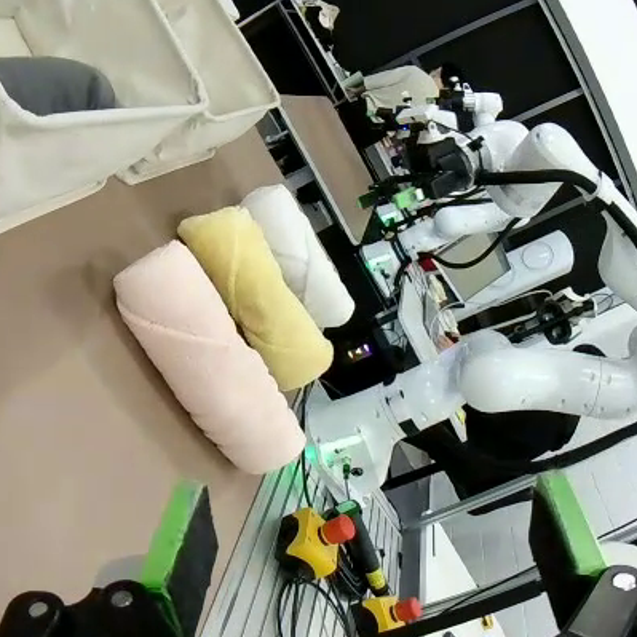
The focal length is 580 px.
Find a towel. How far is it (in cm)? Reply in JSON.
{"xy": [171, 307], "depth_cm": 43.4}
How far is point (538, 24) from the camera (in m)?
3.992
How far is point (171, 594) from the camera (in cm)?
10.5
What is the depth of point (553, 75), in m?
4.132
